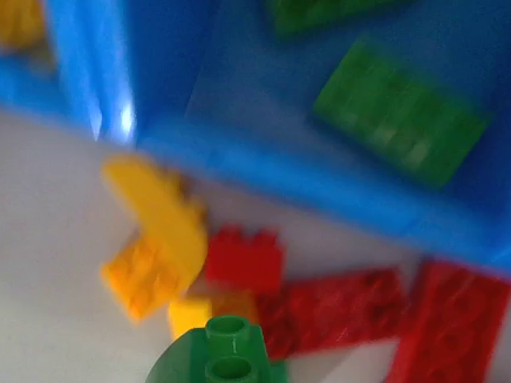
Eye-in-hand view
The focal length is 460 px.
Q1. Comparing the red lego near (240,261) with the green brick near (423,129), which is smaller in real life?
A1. the red lego

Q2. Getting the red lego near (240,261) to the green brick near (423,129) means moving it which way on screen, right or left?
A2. right

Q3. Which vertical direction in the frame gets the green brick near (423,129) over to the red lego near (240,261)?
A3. down

